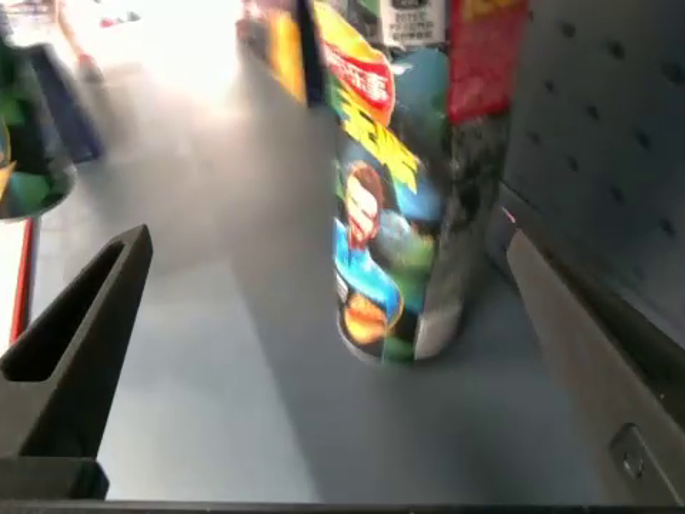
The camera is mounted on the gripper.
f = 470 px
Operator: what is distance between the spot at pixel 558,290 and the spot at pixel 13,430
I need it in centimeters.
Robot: 10.3cm
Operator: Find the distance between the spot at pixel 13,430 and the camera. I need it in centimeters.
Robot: Roughly 6.2cm from the viewpoint.
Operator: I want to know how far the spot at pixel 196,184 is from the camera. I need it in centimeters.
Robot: The camera is 34.6cm from the spot at pixel 196,184.
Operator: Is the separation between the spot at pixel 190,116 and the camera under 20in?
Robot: yes
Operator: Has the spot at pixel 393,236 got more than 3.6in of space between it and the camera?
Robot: yes
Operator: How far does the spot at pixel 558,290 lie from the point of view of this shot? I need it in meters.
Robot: Its depth is about 0.105m.
